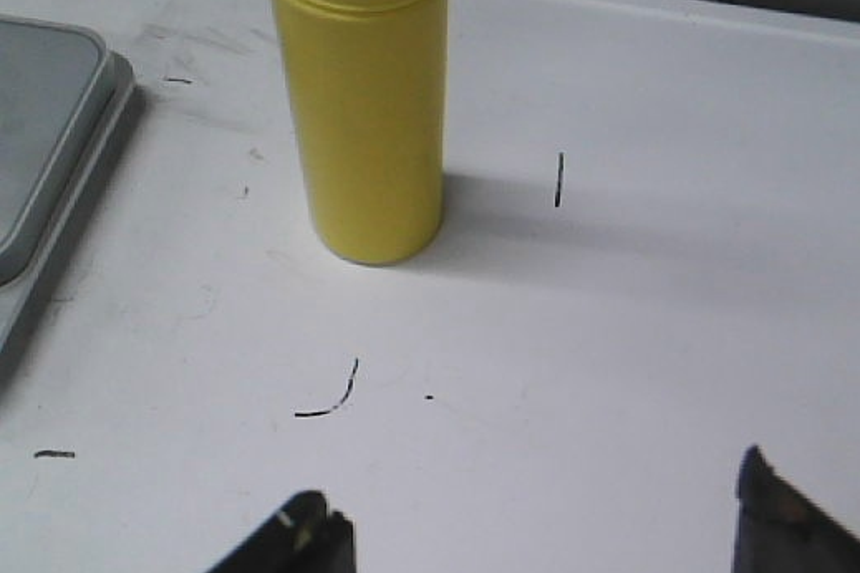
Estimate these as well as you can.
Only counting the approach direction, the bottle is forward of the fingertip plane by 18.6 cm.
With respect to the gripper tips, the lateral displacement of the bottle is 5.7 cm left.
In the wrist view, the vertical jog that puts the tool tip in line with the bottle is 7.3 cm up.
